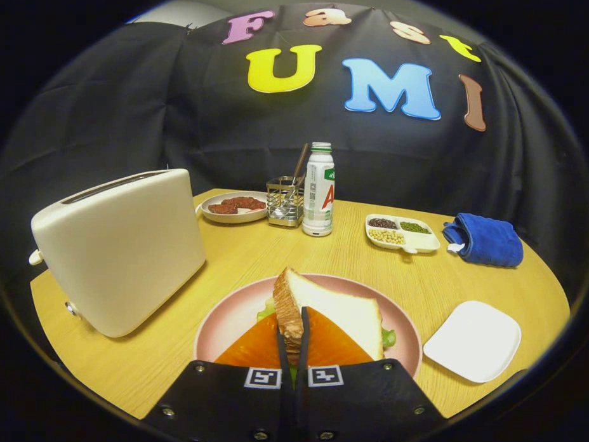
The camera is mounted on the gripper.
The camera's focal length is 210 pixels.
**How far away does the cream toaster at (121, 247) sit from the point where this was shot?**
Depth: 14.1 centimetres.

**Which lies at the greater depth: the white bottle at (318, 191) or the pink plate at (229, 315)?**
Probably the white bottle.

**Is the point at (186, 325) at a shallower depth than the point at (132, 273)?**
no

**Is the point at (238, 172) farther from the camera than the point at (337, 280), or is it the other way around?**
The point at (238, 172) is deeper.

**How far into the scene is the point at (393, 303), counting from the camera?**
Around 17.6 centimetres.

